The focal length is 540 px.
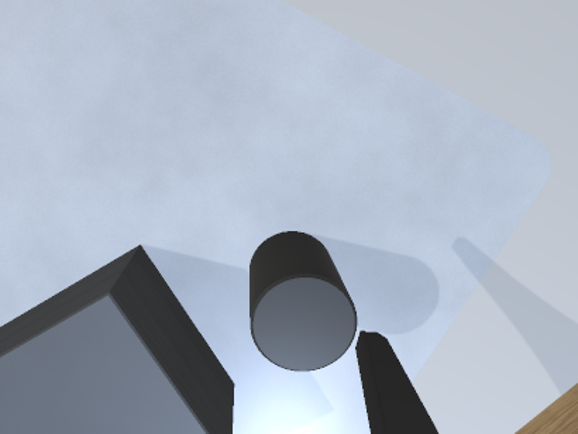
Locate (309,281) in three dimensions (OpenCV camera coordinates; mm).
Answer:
(8, 25, 208)

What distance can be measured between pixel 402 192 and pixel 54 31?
18.0 centimetres

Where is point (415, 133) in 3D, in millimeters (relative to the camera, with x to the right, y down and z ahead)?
(59, -39, 263)

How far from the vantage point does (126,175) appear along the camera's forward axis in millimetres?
256

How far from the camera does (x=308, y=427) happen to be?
0.297m

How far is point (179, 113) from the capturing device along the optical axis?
0.825ft

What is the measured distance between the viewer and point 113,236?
263 mm

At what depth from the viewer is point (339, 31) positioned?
0.249 m

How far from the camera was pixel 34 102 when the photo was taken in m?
0.245

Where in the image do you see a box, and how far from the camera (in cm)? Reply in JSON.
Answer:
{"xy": [100, 403], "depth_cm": 21.2}

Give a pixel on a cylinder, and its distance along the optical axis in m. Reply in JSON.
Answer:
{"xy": [299, 303], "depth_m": 0.209}

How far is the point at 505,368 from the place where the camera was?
29.7 cm

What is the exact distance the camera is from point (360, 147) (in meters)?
0.262
